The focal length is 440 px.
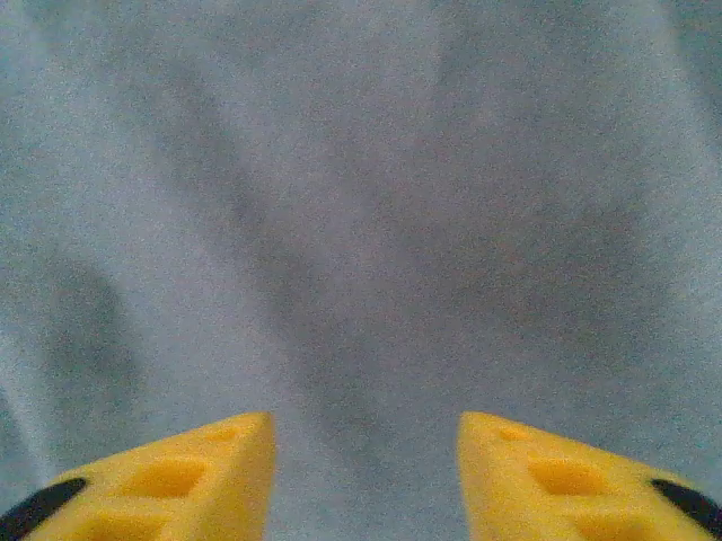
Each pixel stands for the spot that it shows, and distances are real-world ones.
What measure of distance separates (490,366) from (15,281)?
166mm

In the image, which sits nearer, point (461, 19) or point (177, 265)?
point (461, 19)

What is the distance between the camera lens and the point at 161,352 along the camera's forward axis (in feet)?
0.485

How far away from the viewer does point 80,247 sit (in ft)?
0.483

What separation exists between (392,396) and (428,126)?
0.077 meters

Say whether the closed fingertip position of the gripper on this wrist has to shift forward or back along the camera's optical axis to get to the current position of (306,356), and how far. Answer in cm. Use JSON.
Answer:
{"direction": "forward", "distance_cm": 4.2}

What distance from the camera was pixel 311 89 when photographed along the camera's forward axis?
0.390 feet

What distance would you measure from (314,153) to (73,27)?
85mm

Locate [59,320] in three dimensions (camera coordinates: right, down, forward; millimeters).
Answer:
(-109, 19, 156)

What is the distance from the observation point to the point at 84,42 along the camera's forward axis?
0.132 metres

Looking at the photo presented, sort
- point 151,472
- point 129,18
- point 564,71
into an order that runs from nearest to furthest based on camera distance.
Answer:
1. point 151,472
2. point 564,71
3. point 129,18

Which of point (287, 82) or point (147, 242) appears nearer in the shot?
point (287, 82)

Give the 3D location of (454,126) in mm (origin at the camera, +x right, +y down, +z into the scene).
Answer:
(23, -36, 112)

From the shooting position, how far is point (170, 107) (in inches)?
5.11

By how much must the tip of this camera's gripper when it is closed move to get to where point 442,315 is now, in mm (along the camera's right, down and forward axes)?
(21, -22, 29)

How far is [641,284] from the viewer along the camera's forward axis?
0.109 meters

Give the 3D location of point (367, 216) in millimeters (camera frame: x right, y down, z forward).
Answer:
(0, -14, 122)

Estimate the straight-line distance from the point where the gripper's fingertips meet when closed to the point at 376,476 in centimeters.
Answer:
5.4

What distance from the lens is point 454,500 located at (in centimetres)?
13.3

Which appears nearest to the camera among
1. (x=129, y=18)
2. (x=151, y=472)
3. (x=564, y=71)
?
(x=151, y=472)

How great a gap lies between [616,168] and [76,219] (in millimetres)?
162

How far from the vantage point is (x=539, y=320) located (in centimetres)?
11.7

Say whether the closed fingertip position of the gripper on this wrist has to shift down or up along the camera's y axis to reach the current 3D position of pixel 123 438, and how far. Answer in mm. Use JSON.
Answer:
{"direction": "down", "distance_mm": 28}

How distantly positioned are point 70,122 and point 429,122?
11.3cm

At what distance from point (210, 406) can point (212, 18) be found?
119 millimetres

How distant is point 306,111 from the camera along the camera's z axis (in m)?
0.120

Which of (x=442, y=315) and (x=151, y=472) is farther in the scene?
(x=442, y=315)
